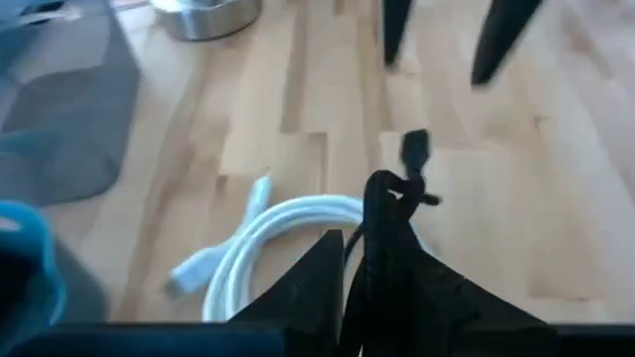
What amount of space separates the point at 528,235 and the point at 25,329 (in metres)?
0.33

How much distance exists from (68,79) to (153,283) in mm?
284

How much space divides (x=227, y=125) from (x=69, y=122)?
0.12m

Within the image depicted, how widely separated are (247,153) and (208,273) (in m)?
0.11

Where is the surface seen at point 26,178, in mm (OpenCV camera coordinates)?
(-212, 0, 270)

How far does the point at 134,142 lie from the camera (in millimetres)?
335

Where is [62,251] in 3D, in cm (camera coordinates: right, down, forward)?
(-13.8, 4.0, 20.0)

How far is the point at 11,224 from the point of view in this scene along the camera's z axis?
8.37 inches

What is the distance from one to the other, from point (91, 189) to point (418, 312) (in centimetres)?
30.1

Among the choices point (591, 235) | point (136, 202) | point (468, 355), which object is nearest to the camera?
point (468, 355)

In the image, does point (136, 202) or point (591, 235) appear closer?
point (591, 235)

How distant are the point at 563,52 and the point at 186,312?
0.41 meters

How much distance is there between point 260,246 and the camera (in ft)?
0.82

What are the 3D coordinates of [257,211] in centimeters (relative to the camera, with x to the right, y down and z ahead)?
(-4.3, 2.3, 26.2)

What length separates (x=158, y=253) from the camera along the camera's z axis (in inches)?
10.31

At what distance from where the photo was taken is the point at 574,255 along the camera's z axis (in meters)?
0.23

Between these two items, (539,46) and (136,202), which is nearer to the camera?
(136,202)

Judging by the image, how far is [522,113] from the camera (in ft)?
1.02

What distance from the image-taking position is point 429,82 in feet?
1.14

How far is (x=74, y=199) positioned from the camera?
298mm

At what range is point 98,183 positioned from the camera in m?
0.29

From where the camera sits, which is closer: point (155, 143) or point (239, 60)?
point (155, 143)

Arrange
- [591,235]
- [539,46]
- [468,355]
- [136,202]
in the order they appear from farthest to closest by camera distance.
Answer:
[539,46] > [136,202] > [591,235] > [468,355]
